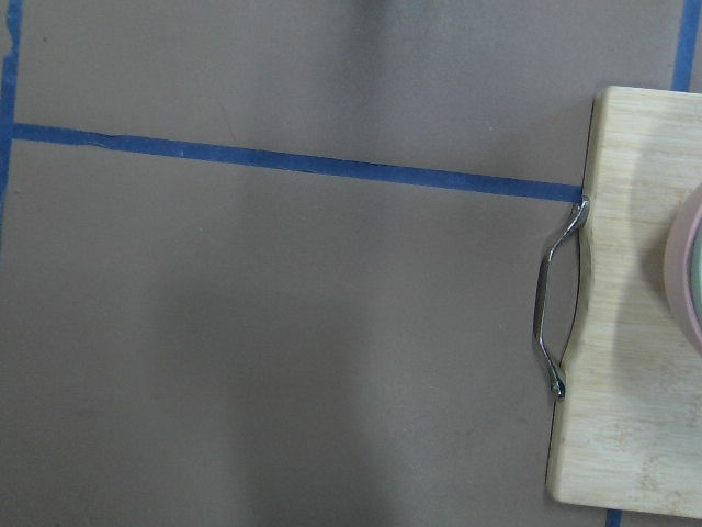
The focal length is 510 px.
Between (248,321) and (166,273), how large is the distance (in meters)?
0.059

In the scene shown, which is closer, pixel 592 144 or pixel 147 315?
pixel 592 144

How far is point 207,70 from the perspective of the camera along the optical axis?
1.009ft

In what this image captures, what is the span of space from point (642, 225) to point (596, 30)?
117 mm

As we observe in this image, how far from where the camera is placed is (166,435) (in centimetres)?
32.0

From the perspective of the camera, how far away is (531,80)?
29.9 centimetres

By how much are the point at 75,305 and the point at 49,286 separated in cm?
2.0

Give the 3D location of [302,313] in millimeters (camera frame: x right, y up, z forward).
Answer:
(-31, -32, 312)

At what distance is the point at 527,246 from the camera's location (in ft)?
0.996

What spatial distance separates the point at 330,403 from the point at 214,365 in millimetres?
76

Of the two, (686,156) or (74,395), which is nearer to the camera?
(686,156)

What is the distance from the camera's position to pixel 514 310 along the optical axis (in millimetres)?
306

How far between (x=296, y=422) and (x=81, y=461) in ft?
0.464

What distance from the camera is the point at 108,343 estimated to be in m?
0.319

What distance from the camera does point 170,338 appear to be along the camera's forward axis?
12.48 inches

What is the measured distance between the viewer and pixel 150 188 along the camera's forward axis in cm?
31.3

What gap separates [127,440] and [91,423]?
2.6cm

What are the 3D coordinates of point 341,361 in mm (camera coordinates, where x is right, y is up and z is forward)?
(-7, -61, 312)

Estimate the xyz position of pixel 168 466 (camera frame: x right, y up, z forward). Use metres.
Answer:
(-0.116, -0.129, 0.321)

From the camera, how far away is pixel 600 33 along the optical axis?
296mm
